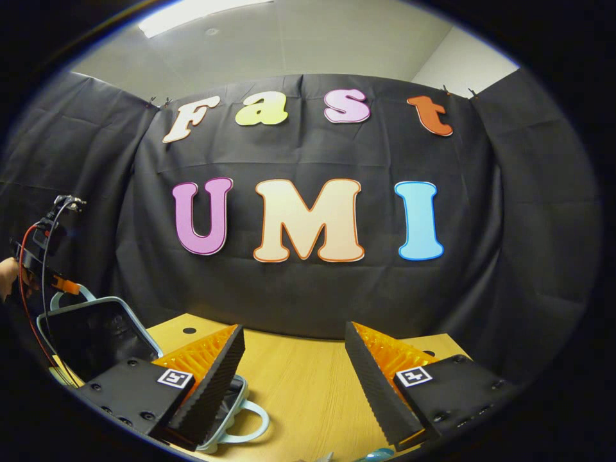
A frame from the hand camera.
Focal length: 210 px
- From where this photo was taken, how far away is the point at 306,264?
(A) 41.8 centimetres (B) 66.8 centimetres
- B
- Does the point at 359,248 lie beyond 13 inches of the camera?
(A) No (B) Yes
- B
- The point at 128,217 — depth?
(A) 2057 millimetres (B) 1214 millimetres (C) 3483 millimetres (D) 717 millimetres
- D
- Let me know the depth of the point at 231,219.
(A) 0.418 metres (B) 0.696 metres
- B
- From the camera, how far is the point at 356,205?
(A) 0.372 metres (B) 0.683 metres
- B
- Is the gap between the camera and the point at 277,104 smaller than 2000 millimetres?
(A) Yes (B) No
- A
